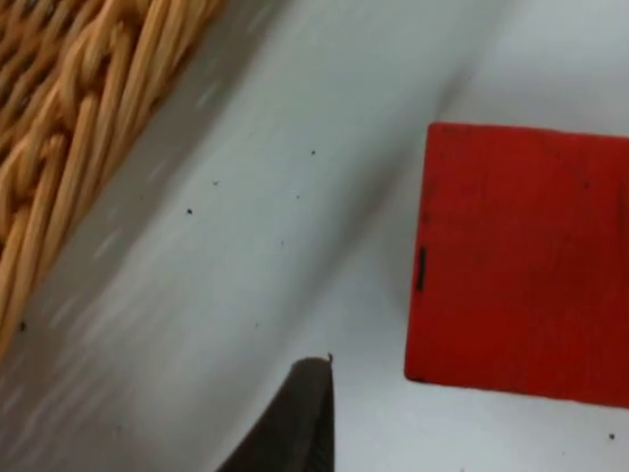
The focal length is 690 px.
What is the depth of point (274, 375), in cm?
18.1
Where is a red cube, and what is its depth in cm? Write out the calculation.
Pixel: (552, 267)
Edges: (539, 396), (567, 134)
Size in the image = √((567 − 539)² + (396 − 134)²) = 263 px
Real size ≈ 4.7 cm
Depth = focal length × real size ÷ size in the image = 690 × 4.7 ÷ 263 = 12.3 cm
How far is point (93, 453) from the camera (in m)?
0.187
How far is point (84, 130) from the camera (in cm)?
11.9
